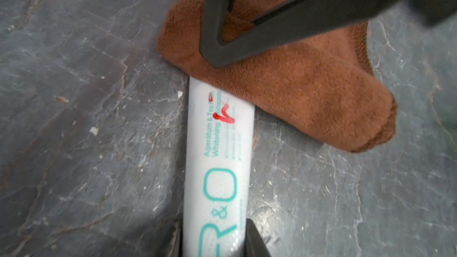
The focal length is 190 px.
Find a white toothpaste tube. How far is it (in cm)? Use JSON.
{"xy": [216, 168], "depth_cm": 9.0}
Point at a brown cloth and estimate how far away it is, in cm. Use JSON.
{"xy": [289, 88], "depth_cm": 10.5}
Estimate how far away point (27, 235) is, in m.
0.083
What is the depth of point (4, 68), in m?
0.103
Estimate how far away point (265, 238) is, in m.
0.106
